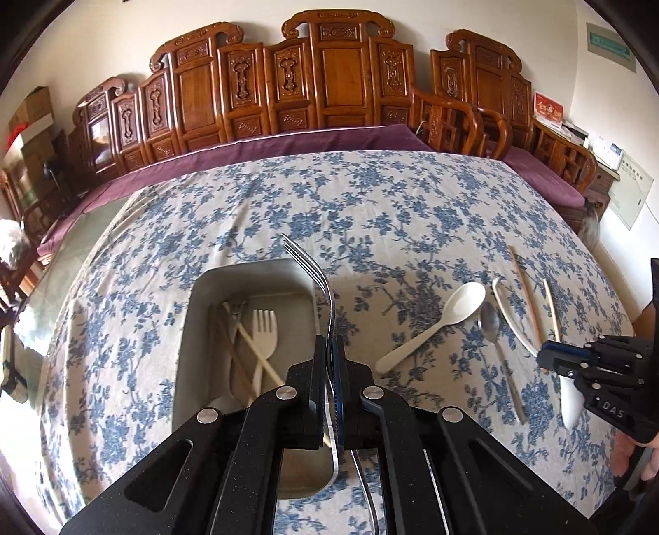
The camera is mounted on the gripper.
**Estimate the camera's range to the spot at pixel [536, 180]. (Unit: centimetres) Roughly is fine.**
68 centimetres

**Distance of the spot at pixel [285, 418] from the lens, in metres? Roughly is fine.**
0.07 metres

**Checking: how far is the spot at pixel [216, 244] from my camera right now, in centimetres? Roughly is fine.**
35 centimetres

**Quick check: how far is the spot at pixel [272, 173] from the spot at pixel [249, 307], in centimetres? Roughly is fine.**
33 centimetres

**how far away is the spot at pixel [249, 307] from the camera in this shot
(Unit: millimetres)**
269 millimetres

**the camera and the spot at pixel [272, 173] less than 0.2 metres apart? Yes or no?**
No

